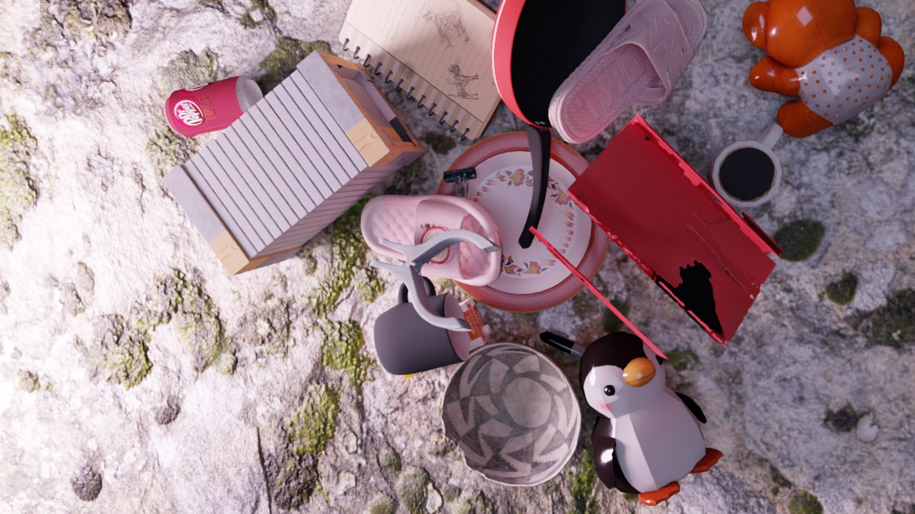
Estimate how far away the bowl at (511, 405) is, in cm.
96.6
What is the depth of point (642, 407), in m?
0.857
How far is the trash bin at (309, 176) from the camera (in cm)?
95.2
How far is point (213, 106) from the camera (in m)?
0.975
